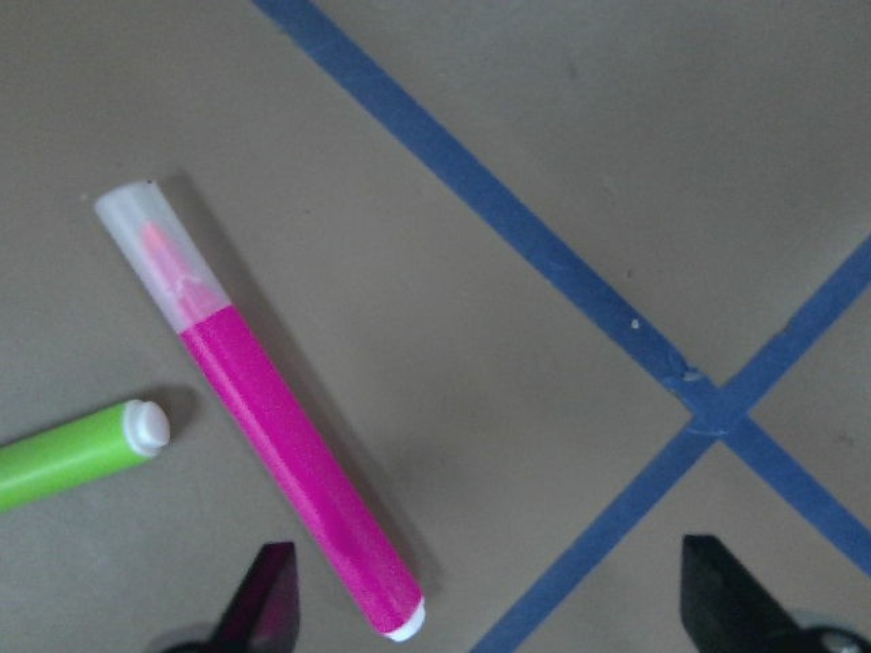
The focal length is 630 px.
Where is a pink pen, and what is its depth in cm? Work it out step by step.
Location: (134, 211)
Opposite edges: (241, 426), (291, 393)
Apparent size = sqrt((291 - 241)^2 + (426 - 393)^2) = 60 px
Physical size ≈ 1.4 cm
Depth = focal length * physical size / apparent size = 630 * 1.4 / 60 = 14.7 cm
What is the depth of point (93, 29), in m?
0.148
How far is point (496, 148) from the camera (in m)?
0.157
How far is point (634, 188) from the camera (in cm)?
15.9
